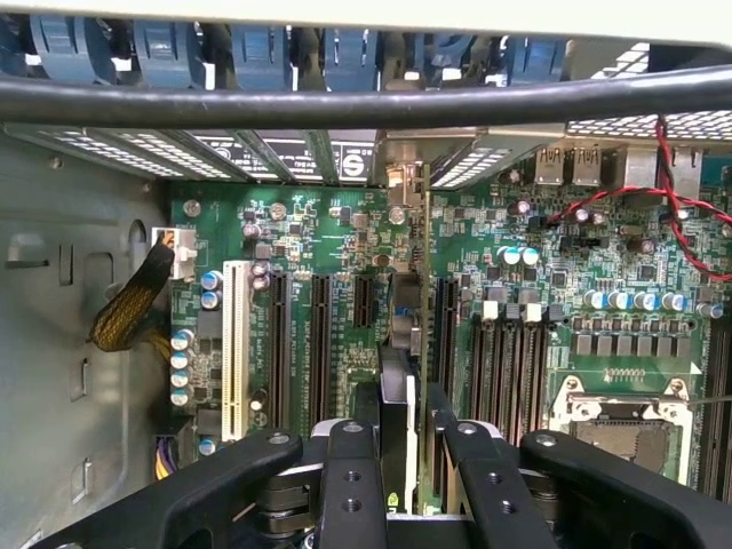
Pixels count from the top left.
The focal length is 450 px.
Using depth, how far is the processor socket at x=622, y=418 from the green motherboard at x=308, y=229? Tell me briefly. About 0.188m, straight-line.
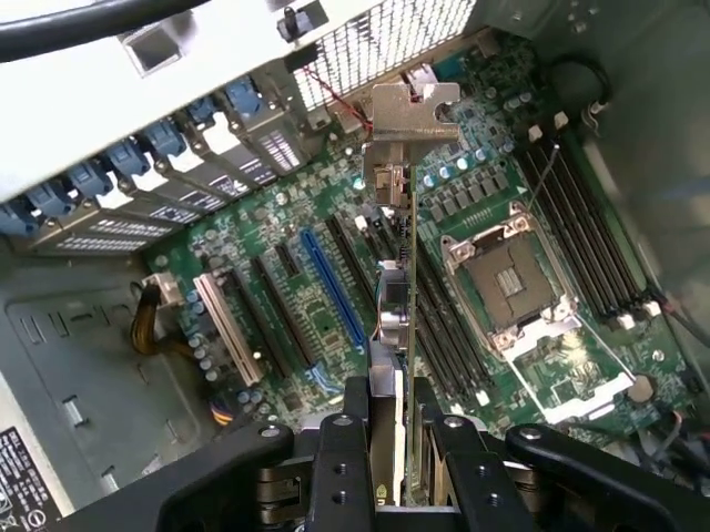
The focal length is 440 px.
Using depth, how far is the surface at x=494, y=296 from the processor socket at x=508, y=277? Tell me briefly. About 0.017m, straight-line.
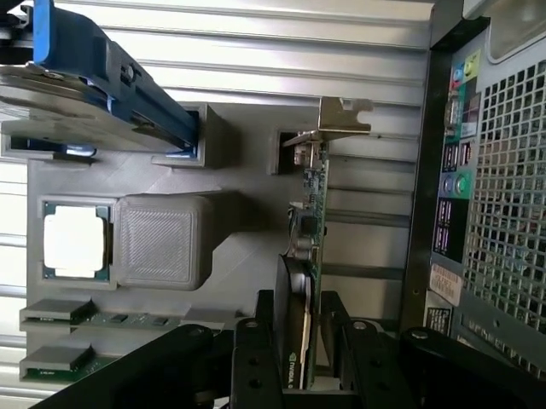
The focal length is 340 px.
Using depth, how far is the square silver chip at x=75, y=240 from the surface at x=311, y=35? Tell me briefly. About 0.221m, straight-line.
